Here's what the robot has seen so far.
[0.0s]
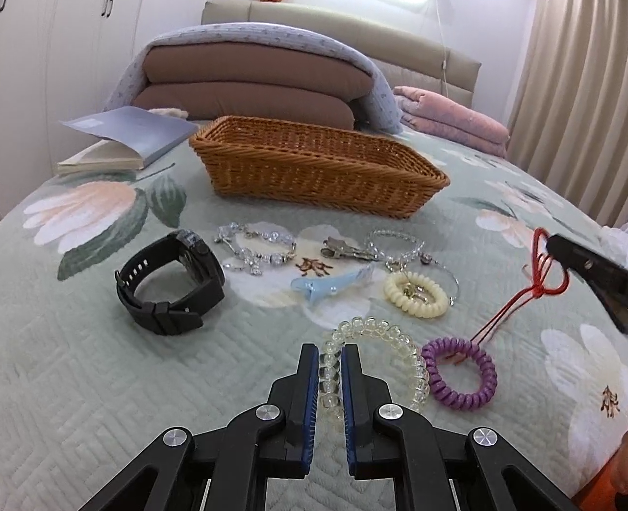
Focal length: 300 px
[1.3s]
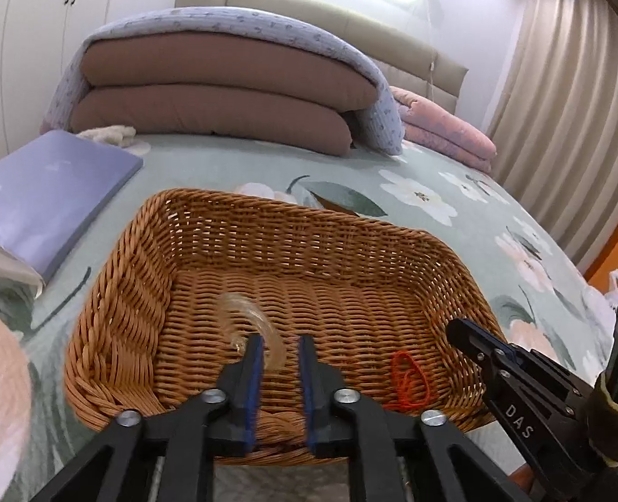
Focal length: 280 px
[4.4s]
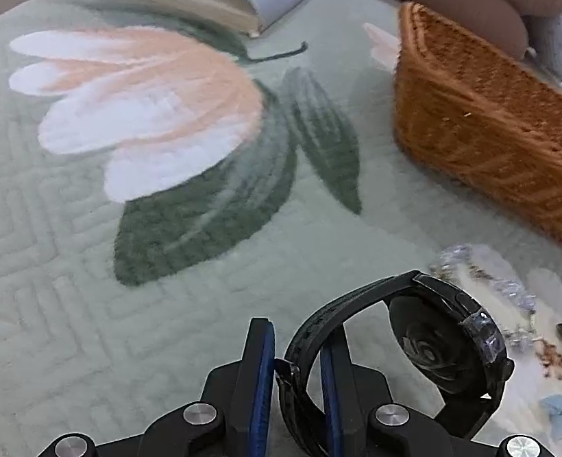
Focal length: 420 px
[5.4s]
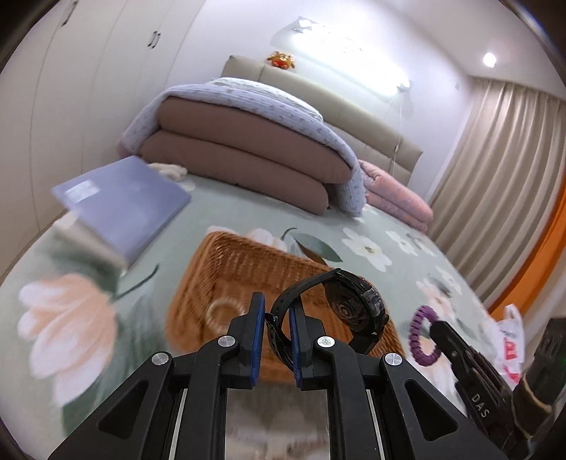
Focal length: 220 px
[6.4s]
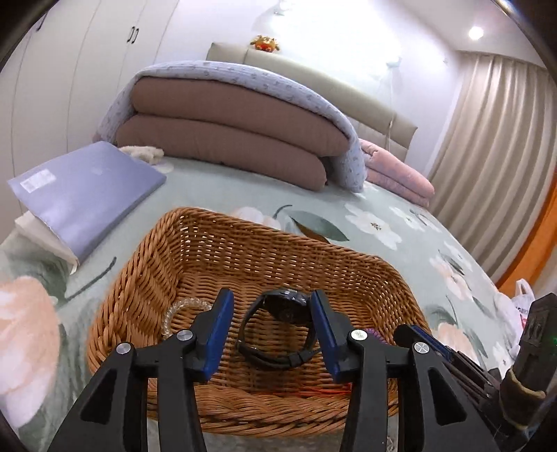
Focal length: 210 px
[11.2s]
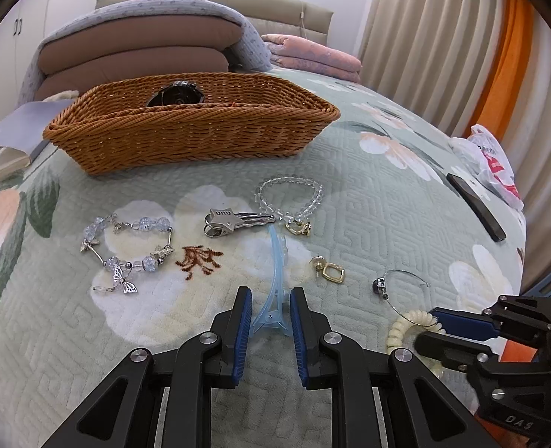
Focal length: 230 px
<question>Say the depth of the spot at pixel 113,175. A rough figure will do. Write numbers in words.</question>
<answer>Eighteen centimetres.</answer>
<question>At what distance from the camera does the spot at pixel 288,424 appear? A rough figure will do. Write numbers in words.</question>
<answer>Eight centimetres.</answer>
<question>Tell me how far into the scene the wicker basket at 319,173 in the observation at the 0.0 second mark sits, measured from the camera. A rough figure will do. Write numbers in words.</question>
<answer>Thirty centimetres.</answer>
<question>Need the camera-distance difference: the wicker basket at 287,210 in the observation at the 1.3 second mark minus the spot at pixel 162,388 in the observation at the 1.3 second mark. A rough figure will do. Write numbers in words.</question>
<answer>Nine centimetres.</answer>
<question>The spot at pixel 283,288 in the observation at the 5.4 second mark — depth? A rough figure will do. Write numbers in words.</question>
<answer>Thirty-three centimetres.</answer>
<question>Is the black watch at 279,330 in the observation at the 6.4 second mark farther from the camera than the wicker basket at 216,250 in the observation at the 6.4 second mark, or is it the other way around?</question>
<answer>The wicker basket.</answer>
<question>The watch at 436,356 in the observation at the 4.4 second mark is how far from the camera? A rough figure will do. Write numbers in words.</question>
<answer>Thirteen centimetres.</answer>
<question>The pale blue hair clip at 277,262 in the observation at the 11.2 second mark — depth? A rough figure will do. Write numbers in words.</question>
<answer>Fifteen centimetres.</answer>
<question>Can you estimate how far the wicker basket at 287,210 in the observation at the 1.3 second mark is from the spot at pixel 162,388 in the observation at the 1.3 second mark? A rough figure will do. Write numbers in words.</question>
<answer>Sixteen centimetres.</answer>
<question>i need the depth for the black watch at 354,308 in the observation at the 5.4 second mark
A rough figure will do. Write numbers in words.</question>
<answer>Thirteen centimetres.</answer>
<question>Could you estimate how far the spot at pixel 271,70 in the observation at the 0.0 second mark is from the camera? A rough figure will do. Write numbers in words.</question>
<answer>Sixty-eight centimetres.</answer>
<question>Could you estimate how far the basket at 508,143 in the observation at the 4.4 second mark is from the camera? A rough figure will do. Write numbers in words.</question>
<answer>Twenty-one centimetres.</answer>
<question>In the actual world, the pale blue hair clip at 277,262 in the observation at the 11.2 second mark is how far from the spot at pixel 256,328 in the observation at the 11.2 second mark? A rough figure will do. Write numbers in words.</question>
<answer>Five centimetres.</answer>
